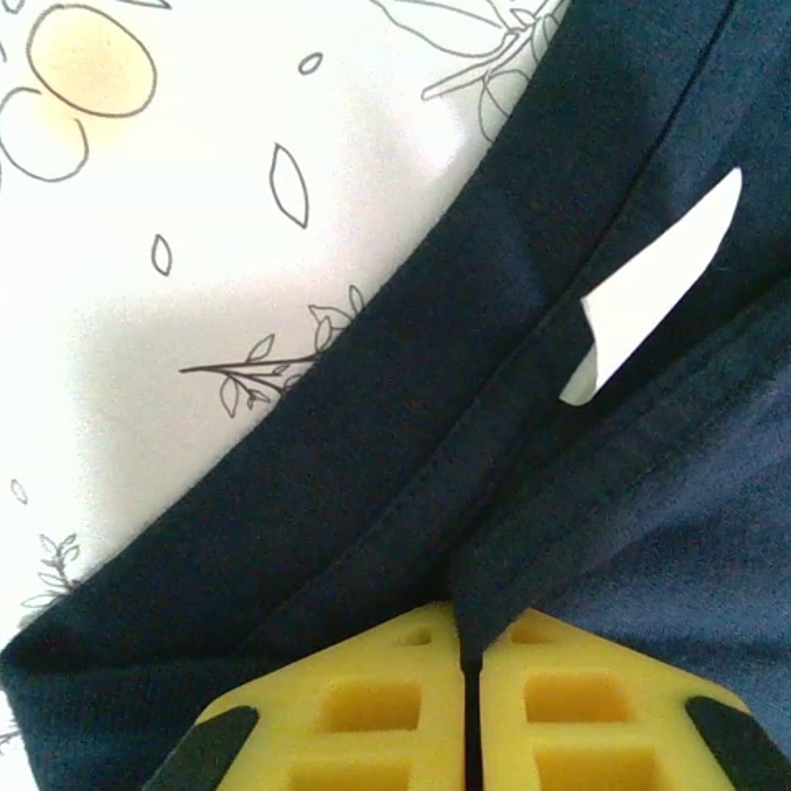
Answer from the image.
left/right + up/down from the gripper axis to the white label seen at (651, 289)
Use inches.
right by 1.0 in / up by 1.8 in

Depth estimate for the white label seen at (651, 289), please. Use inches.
3.6 in

